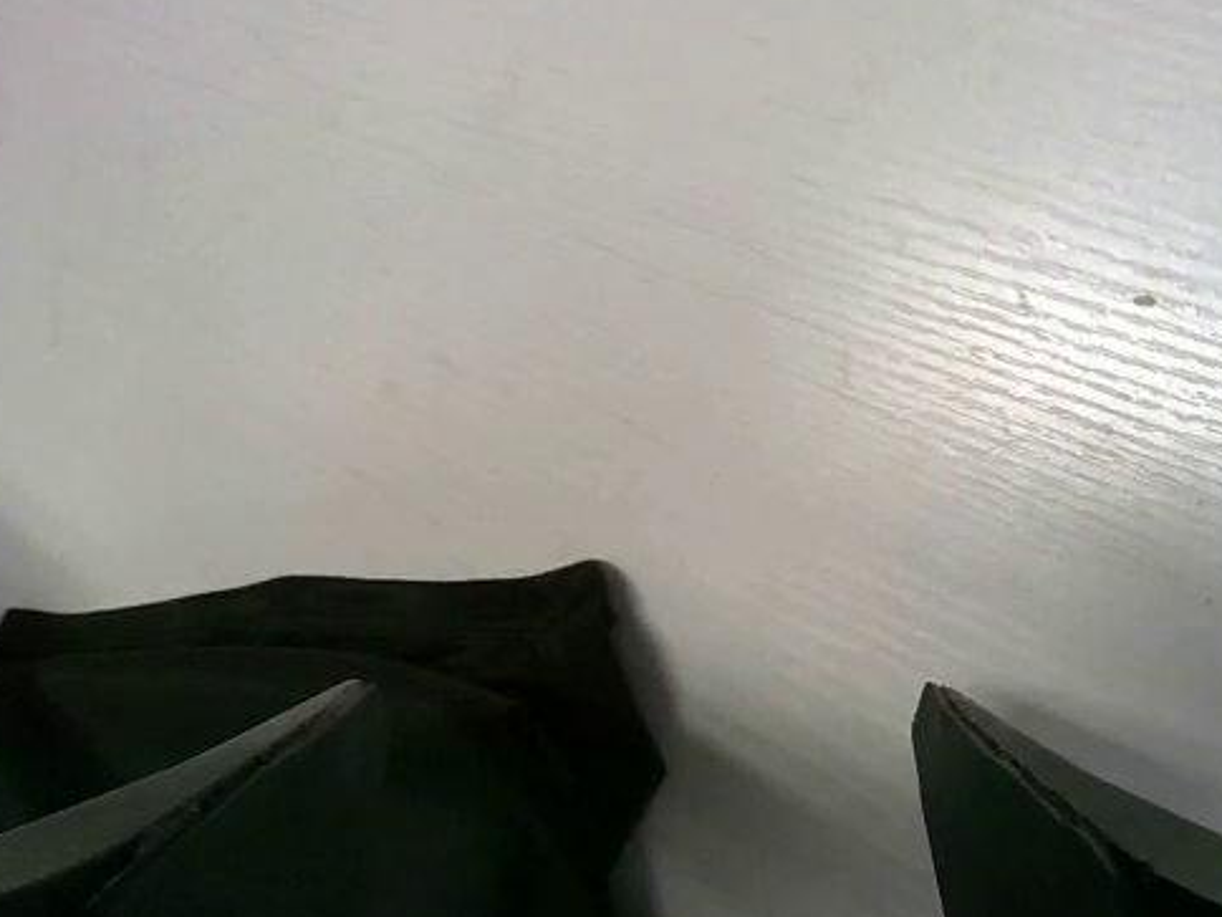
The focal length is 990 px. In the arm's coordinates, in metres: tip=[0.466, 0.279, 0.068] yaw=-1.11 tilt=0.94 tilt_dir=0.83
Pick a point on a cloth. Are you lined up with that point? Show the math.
Cloth: pixel (463, 663)
Where the gripper would land if it went straight down: (772, 679)
Offset right in the picture ≈ -0.067 m
Offset up in the picture ≈ 0.001 m
Picture right, in the arm's axes = (cos(yaw), sin(yaw)) = (cos(-1.11), sin(-1.11)) = (0.445, -0.896)
Picture up, in the arm's axes = (-sin(yaw), cos(yaw)) = (0.896, 0.445)
Move = offset right * picture right + offset up * picture up = -0.067 * (0.445, -0.896) + 0.001 * (0.896, 0.445) = (-0.029, 0.060) m
New position = tip + move = (0.466, 0.279) + (-0.029, 0.060) = (0.437, 0.339) m
Distance to move = sqrt((-0.029)^2 + 0.060^2) = 0.067 m
Lined up (within 0.02 m)? 0.067 >= 0.02, so no
